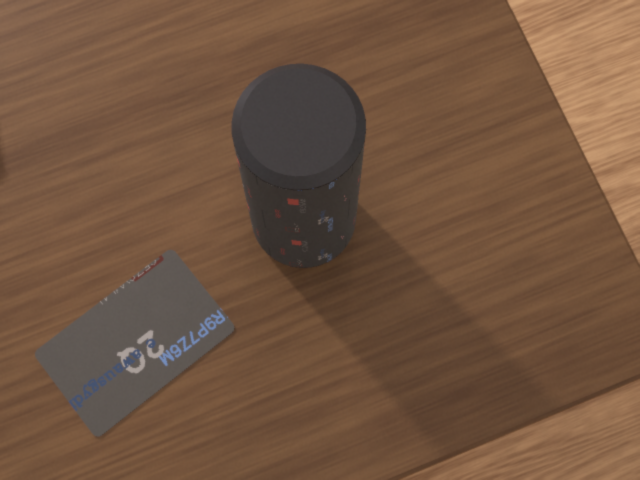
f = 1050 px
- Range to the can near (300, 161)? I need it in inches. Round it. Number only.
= 16
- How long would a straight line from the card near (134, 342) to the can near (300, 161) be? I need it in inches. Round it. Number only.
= 6
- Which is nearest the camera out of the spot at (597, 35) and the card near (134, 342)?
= card near (134, 342)
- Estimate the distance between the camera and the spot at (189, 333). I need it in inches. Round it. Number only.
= 21
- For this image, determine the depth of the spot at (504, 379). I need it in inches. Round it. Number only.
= 20
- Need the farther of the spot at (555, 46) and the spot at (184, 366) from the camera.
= spot at (555, 46)
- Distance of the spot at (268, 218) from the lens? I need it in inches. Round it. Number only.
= 18
